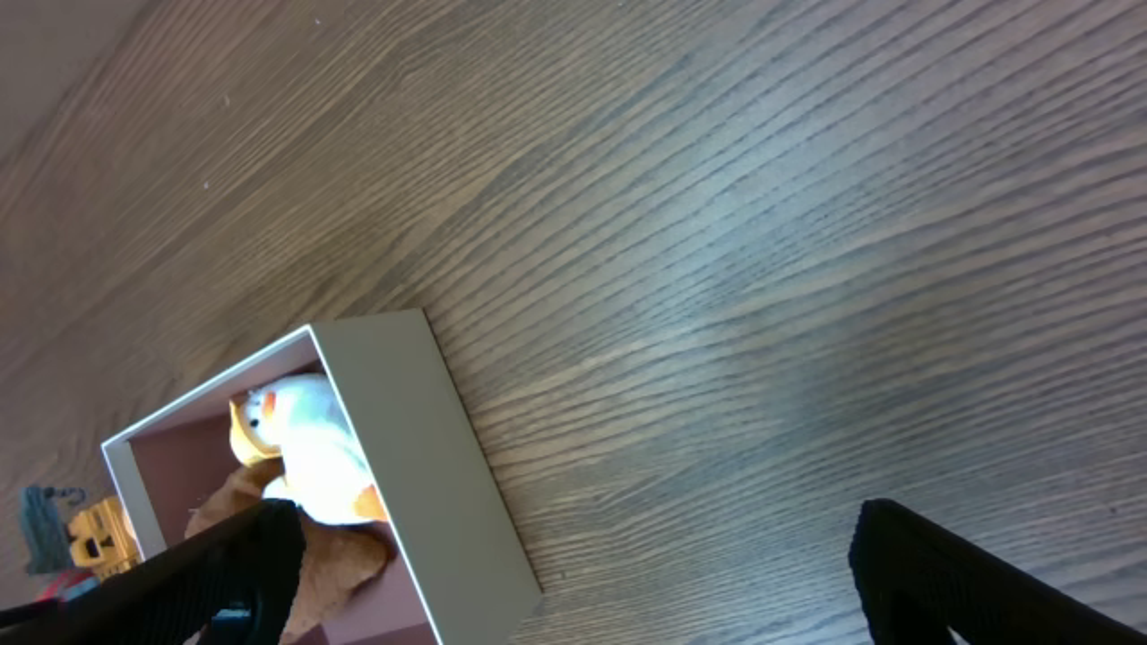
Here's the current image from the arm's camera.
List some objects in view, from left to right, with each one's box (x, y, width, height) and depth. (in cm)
- yellow toy: [68, 496, 72, 84]; 42.5 cm
- gray box: [102, 310, 439, 335]; 30.0 cm
- brown plush toy: [186, 459, 203, 184]; 35.6 cm
- white plush bird: [231, 374, 156, 151]; 32.7 cm

